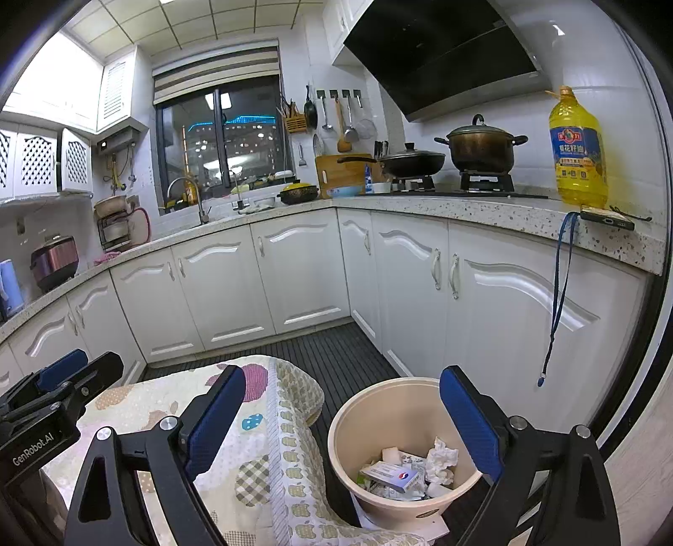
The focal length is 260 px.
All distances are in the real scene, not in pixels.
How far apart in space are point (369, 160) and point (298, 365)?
1.062 meters

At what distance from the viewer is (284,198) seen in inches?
63.32

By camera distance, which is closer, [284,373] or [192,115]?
[284,373]

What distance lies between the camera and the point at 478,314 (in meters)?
0.509

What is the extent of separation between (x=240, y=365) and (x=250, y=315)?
3.325ft

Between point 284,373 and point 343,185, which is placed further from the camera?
point 343,185

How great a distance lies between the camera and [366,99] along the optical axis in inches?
55.32

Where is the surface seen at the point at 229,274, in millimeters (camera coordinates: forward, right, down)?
(1318, -587, -129)

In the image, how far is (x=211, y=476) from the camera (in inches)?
9.66

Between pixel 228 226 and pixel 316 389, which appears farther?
pixel 228 226

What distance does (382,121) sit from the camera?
1384 millimetres

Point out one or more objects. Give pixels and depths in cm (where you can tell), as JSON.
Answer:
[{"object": "bin", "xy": [366, 403], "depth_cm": 46.0}, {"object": "small box", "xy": [393, 477], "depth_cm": 38.6}, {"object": "oil bottle", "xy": [578, 147]}]

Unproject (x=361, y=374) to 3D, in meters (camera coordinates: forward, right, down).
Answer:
(1.159, 0.106, 0.352)

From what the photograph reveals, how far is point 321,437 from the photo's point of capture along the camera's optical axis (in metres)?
0.870

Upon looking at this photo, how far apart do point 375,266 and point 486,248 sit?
615mm

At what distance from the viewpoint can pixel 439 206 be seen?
0.509 m

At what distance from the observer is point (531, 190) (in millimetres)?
730

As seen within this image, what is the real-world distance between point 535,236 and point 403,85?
47.20 inches
